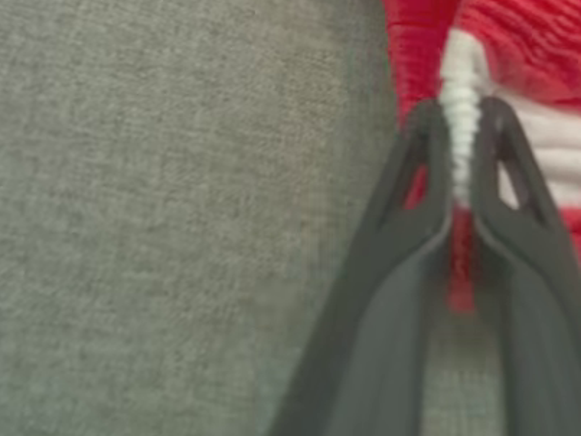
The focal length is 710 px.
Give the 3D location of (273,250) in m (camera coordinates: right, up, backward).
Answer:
(-0.003, -0.006, -0.135)

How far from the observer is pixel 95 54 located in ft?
0.455

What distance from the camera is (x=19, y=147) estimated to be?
0.432 ft

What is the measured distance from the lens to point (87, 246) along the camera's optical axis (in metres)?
0.129

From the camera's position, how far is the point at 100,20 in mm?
141

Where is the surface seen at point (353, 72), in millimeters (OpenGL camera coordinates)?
(13, 30, -148)

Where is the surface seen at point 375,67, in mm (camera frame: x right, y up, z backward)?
(18, 32, -149)

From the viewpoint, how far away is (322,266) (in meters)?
0.134

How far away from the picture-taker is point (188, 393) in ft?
0.416

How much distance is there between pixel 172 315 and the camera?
0.129 m

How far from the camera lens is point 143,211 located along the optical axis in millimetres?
133

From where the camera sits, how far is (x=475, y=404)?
5.10 inches
